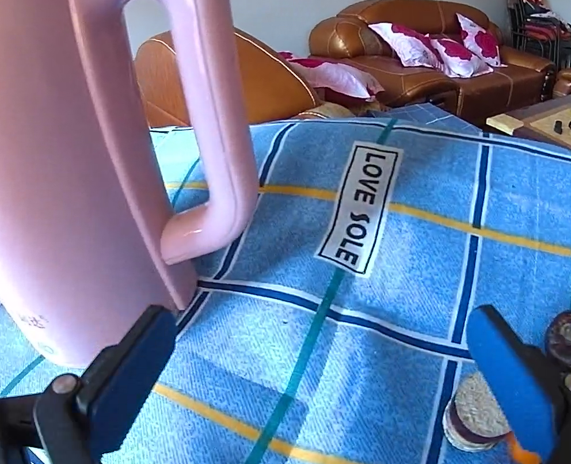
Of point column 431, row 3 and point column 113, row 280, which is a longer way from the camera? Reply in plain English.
Point column 431, row 3.
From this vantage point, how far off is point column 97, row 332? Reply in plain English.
17.0 cm or so.
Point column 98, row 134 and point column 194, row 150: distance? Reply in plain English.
I'd say 18.4 cm.
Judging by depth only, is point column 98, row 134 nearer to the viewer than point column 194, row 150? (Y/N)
Y
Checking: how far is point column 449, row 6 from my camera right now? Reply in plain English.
Close to 226.1 cm.
